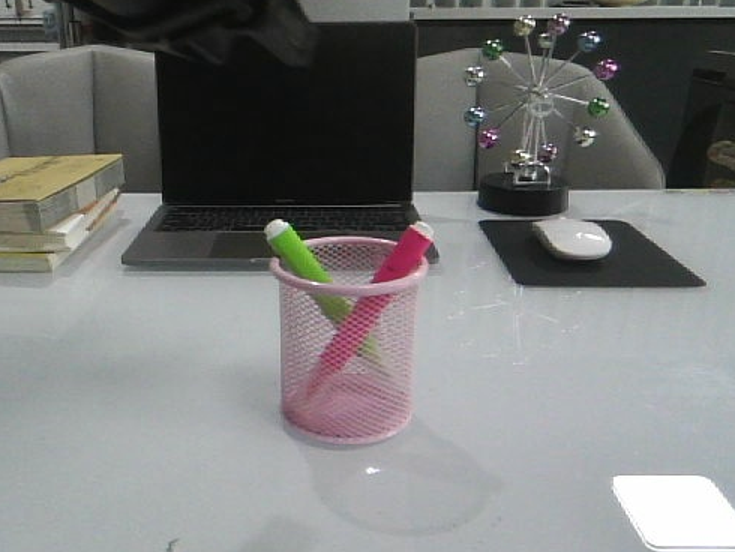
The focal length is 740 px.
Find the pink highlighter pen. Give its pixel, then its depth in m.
(396, 263), 0.414 m
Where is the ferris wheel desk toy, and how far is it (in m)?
(530, 77), 1.123 m
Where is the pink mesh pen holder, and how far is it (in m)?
(350, 354), 0.401 m
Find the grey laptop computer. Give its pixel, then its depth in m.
(311, 129), 0.866 m
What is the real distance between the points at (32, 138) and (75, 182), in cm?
52.3
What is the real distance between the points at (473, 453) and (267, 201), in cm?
54.0
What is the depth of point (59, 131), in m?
1.220
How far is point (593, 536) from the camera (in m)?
0.355
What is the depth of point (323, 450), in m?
0.421
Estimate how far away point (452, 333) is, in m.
0.570
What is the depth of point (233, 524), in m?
0.367
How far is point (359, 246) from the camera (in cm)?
45.8
